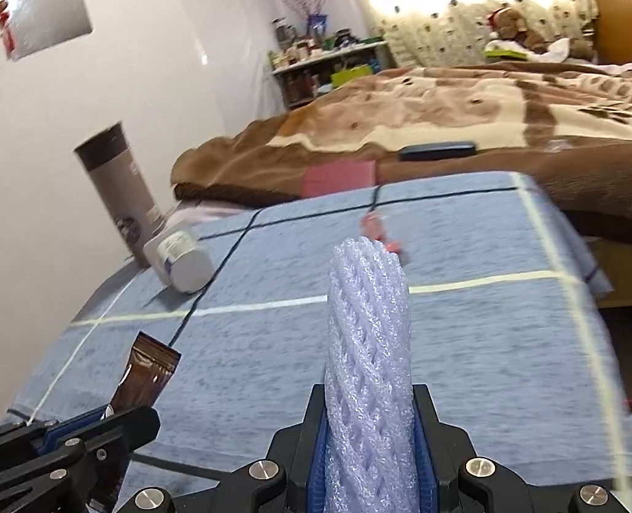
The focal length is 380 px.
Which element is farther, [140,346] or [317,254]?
[317,254]

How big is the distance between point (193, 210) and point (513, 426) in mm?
668

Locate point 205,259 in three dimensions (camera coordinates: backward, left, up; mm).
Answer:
(-374, 112, -1)

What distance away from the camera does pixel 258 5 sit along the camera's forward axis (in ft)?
6.812

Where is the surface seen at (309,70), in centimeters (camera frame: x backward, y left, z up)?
(-227.1, 7.0, 121.6)

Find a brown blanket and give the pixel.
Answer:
(588,142)

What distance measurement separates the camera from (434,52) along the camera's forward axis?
2.144 m

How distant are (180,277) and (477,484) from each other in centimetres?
34.6

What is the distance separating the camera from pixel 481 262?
262mm

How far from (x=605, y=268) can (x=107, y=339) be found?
67.0 centimetres

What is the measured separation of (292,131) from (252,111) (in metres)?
1.282

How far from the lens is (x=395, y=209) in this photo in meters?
0.381

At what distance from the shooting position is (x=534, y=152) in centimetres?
52.7

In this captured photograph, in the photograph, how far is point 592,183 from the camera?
42.5cm

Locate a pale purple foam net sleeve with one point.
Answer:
(370,381)

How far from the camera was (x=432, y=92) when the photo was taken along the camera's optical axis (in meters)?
0.931

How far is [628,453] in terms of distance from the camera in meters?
0.111

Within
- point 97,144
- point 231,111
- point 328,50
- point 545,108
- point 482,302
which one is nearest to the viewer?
point 482,302

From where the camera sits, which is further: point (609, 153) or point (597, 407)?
point (609, 153)
